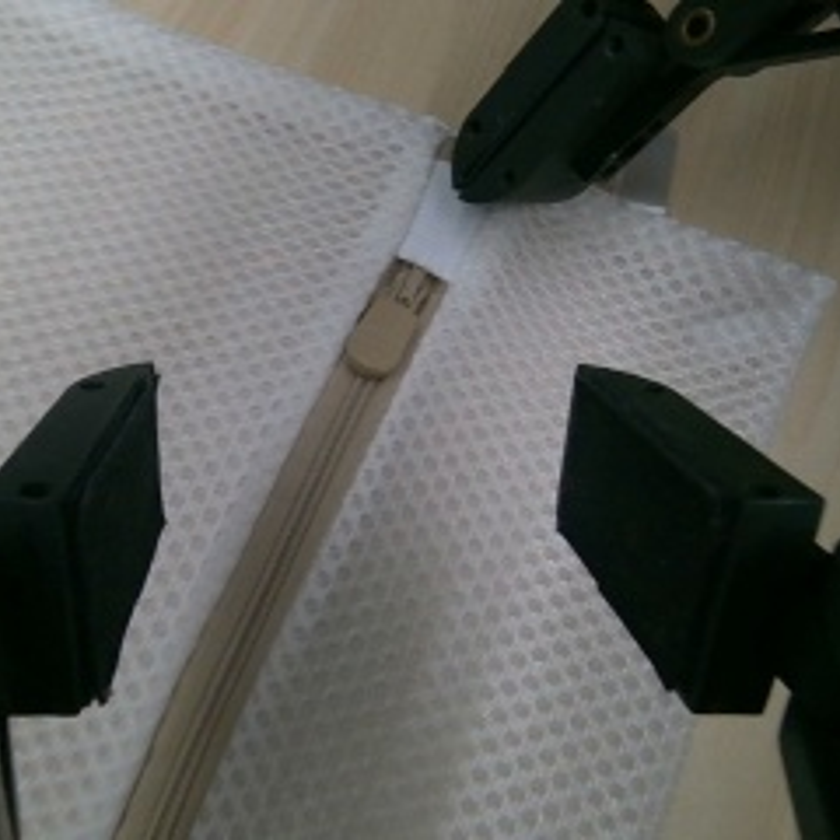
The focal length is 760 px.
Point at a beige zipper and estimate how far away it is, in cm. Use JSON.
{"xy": [344, 421], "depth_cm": 14.7}
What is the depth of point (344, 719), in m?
0.131
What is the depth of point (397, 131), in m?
0.169
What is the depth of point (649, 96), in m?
0.124
